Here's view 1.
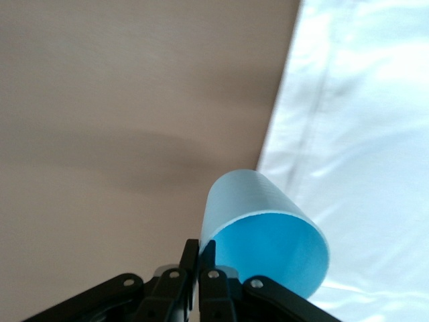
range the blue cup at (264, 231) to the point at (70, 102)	23.9 centimeters.
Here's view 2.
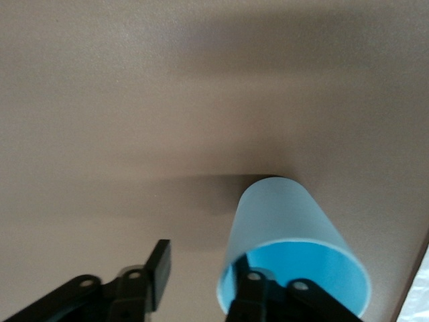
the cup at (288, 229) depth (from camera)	12.7 centimeters.
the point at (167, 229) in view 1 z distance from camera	32.9 centimeters.
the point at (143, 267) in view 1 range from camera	35.1 centimeters.
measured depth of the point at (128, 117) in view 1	28.1 centimeters.
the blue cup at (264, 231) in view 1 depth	22.5 centimeters.
